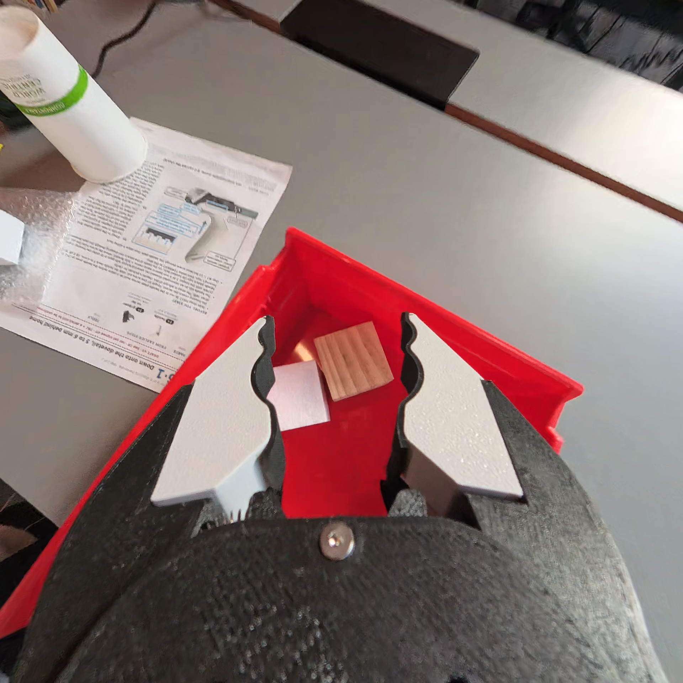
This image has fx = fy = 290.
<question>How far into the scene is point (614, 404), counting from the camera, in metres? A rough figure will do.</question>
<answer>0.27 metres</answer>
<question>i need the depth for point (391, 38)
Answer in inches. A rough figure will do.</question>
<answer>15 inches</answer>
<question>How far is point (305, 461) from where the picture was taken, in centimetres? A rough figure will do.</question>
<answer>26 centimetres</answer>
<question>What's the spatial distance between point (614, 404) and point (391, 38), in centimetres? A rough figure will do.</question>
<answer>51 centimetres</answer>
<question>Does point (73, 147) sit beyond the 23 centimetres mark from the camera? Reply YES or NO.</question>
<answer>YES</answer>
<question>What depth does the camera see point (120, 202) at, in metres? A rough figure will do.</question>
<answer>0.32 metres</answer>
